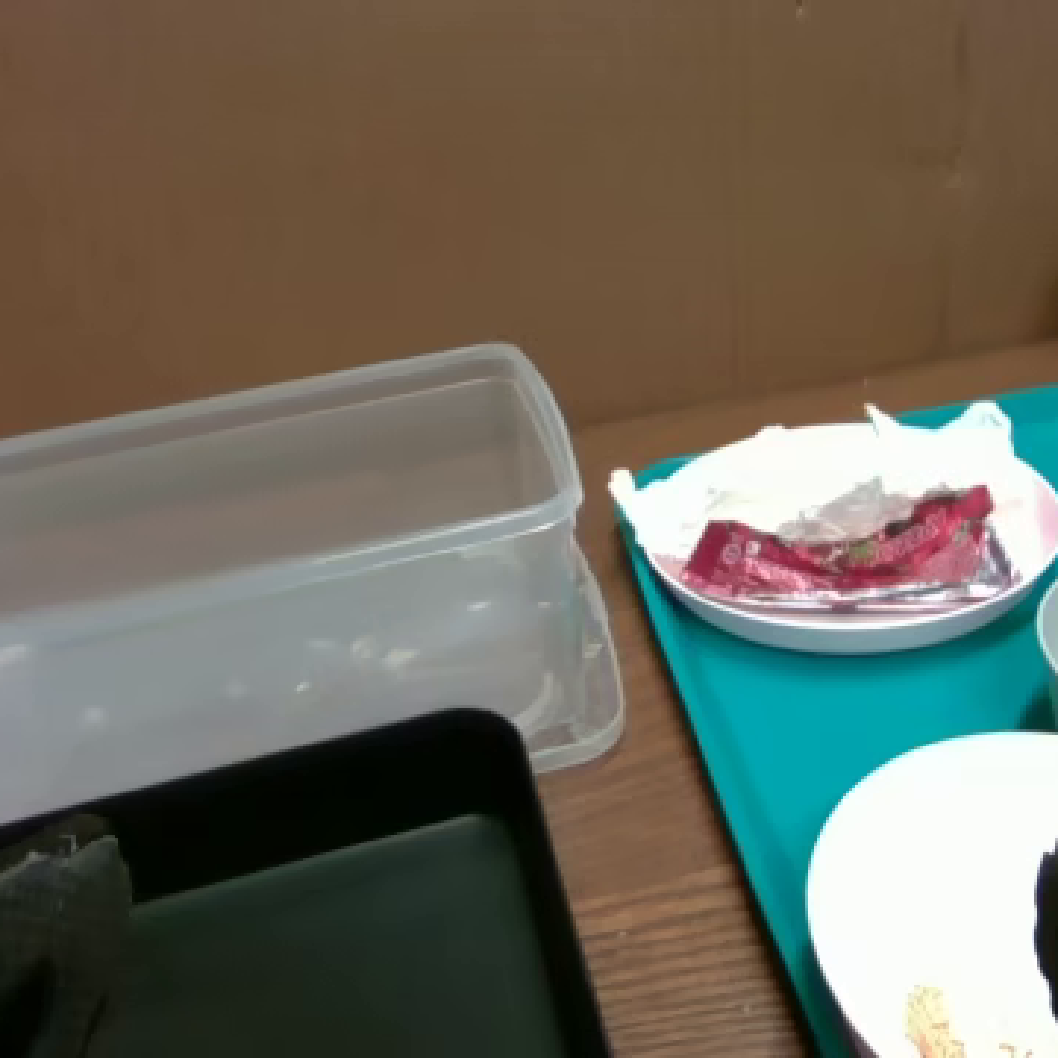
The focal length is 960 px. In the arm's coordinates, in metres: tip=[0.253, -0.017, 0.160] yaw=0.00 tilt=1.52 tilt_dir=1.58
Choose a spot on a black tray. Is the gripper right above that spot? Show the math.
Black tray: at (295, 912)
Spot straight below the gripper: below the picture
Error right in the picture ≈ -0.118 m
Error up in the picture ≈ 0.144 m
Picture right, in the arm's axes = (cos(yaw), sin(yaw)) = (cos(0.00), sin(0.00)) = (1.000, 0.000)
Picture up, in the arm's axes = (-sin(yaw), cos(yaw)) = (0.000, 1.000)
Move = error right × picture right + error up × picture up = -0.118 × (1.000, 0.000) + 0.144 × (0.000, 1.000) = (-0.118, 0.144) m
Target = tip + move = (0.253, -0.017) + (-0.118, 0.144) = (0.135, 0.127) m
Length of the move = √((-0.118)² + 0.144²) = 0.186 m
Lined up (within 0.02 m)? 0.186 ≥ 0.02, so no
